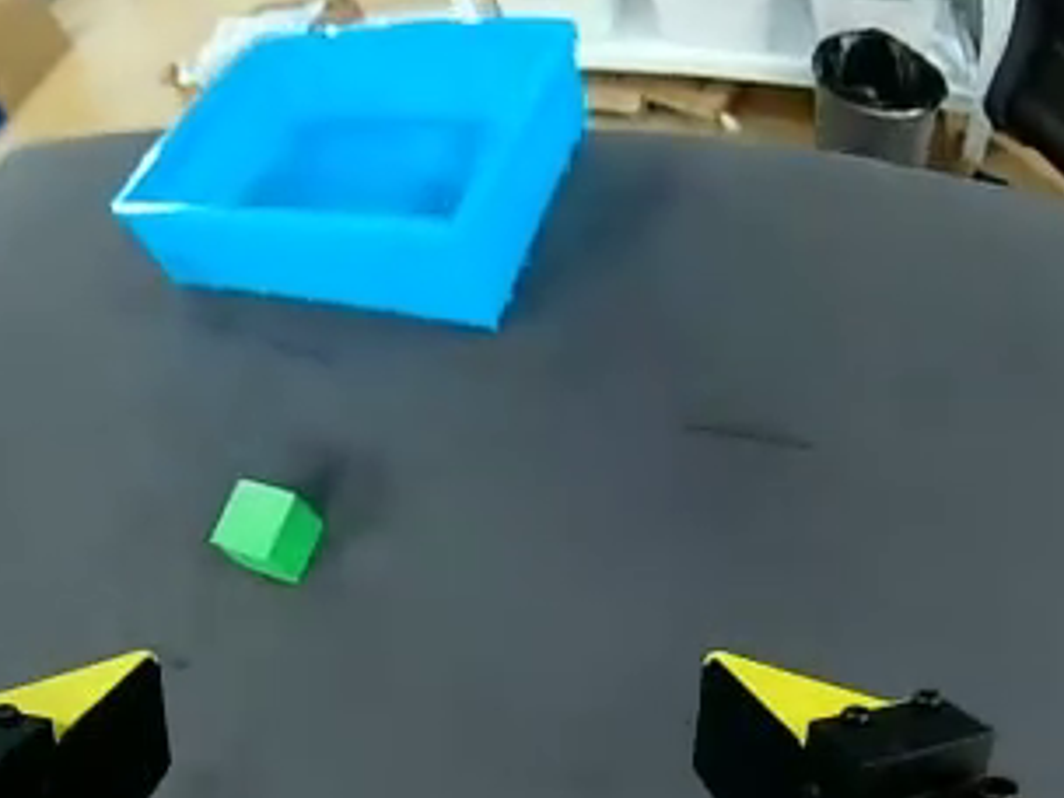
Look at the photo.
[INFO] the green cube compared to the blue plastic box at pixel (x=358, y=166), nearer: the green cube
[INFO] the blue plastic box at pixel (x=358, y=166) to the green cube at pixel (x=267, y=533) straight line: 9.9 in
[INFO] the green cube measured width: 1.6 in
